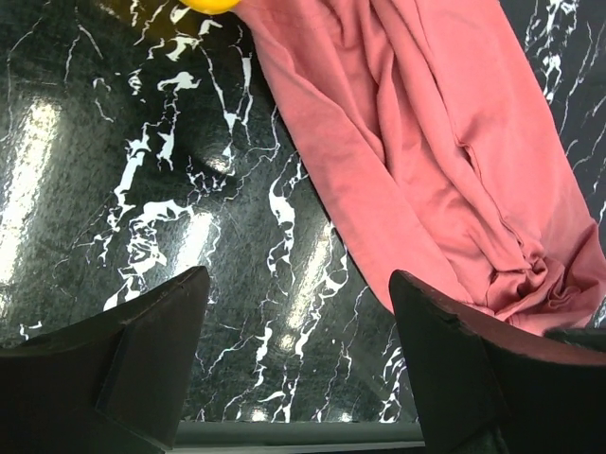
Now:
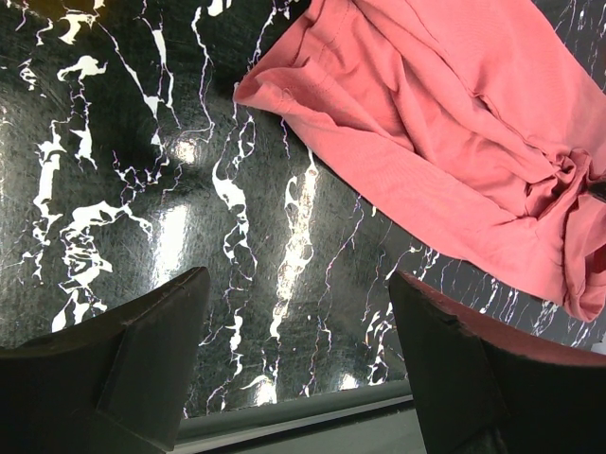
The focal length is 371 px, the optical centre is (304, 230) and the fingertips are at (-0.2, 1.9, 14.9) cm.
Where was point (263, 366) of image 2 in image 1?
[283, 382]
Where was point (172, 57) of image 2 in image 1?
[255, 82]
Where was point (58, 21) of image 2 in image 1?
[168, 41]
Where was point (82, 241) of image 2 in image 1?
[146, 233]
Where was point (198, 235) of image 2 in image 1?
[247, 245]
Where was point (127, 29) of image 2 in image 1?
[222, 54]
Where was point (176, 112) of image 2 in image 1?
[249, 129]
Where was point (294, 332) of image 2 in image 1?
[317, 353]
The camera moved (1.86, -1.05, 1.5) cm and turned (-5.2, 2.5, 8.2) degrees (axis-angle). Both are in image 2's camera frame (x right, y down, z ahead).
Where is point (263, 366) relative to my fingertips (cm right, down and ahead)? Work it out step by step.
In image 1: (283, 382)
Lens distortion: small
With the camera's turn undone = (283, 382) rotated by (5.2, -2.5, -8.2) degrees = (287, 347)
Parallax in x = 287 - 263 = 24 px
Pixels from centre = 287 - 304 = -17 px
Depth = (focal length * move right - pixels from centre * move ahead) / parallax = (371 * 1.86 - (-17) * 1.5) / 24 = (690.06 - (-25.5)) / 24 = 715.56 / 24 = 29.8 cm
Right of the camera = (x - centre x) * depth / focal length = (263 - 304) * 29.8 / 371 = -3.3 cm
Down from the camera = (y - centre y) * depth / focal length = (366 - 230) * 29.8 / 371 = 10.9 cm
From the fingertips = (right, down, depth) - fingertips = (-3.3, 10.9, 29.8) - (-0.2, 1.9, 14.9) = (-3.1, 9.0, 14.9) cm
Between the fingers? no
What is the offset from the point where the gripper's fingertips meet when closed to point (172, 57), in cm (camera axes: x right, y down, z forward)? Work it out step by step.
In image 1: (255, 82)
Lens distortion: small
With the camera's turn undone = (255, 82) rotated by (5.2, -2.5, -8.2) degrees = (212, 50)
Parallax in x = 212 - 172 = 40 px
Pixels from centre = 212 - 304 = -92 px
Depth = (focal length * move right - pixels from centre * move ahead) / parallax = (371 * 1.86 - (-92) * 1.5) / 40 = (690.06 - (-138)) / 40 = 828.06 / 40 = 20.7 cm
Right of the camera: about -7.4 cm
Down from the camera: about -9.8 cm
From the fingertips = (right, down, depth) - fingertips = (-7.4, -9.8, 20.7) - (-0.2, 1.9, 14.9) = (-7.2, -11.7, 5.8) cm
Between the fingers? no
